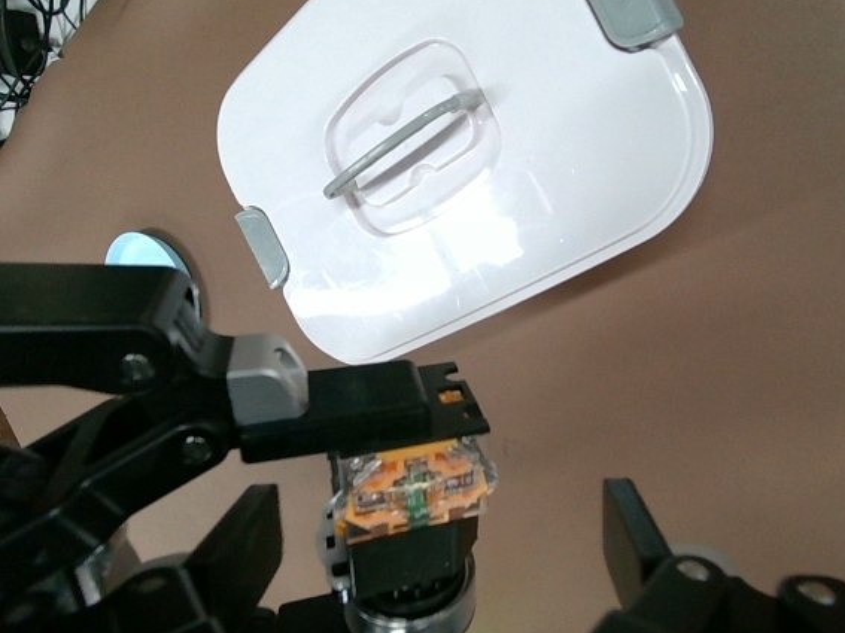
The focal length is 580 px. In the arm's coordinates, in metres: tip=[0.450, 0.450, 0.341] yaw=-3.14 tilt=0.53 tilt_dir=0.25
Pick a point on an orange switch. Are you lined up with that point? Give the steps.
Orange switch: at (415, 486)
Going straight down, the gripper lands at: (442, 493)
Error right in the image ≈ -0.003 m
Error up in the image ≈ 0.007 m
Image right, in the arm's axes = (cos(yaw), sin(yaw)) = (cos(-3.14), sin(-3.14)) = (-1.000, -0.002)
Image up, in the arm's axes = (-sin(yaw), cos(yaw)) = (0.002, -1.000)
Move = error right × image right + error up × image up = -0.003 × (-1.000, -0.002) + 0.007 × (0.002, -1.000) = (0.003, -0.007) m
New position = tip + move = (0.450, 0.450) + (0.003, -0.007) = (0.453, 0.443) m
Length of the move = √(0.003² + (-0.007)²) = 0.008 m
Lined up (within 0.02 m)? 0.008 < 0.02, so yes
